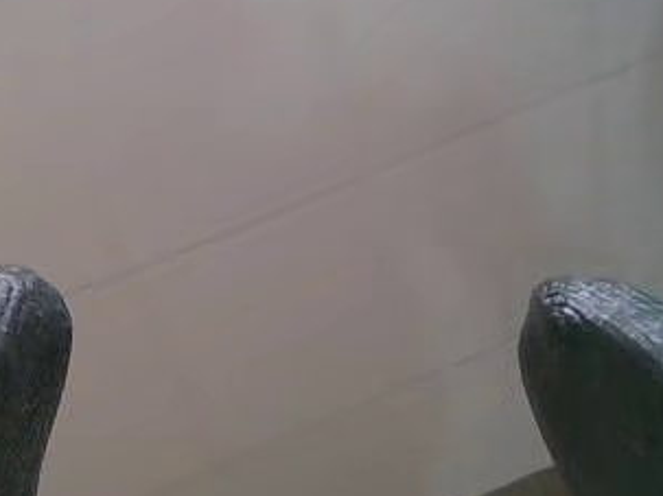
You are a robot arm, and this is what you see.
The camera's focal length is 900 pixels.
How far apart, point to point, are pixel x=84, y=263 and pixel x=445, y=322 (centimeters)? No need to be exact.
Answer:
About 35 cm.
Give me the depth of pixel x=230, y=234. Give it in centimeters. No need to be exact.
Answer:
About 69 cm.
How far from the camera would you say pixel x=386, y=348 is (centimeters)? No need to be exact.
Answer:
About 83 cm.
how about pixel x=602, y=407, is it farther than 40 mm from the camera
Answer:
Yes.
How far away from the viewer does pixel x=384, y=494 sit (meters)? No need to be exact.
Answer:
About 0.94 m.
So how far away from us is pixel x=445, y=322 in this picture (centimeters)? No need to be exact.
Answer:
About 84 cm.
